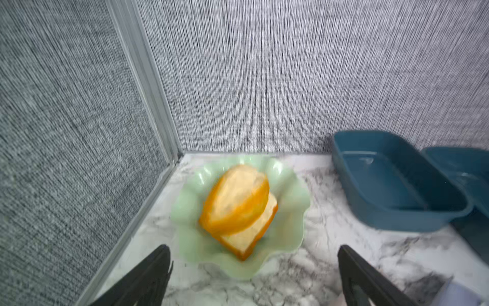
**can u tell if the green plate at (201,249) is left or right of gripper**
left

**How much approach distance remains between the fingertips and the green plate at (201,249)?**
3.5 in

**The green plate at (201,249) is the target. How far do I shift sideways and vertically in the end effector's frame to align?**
left by 2.5 in / down by 4.7 in

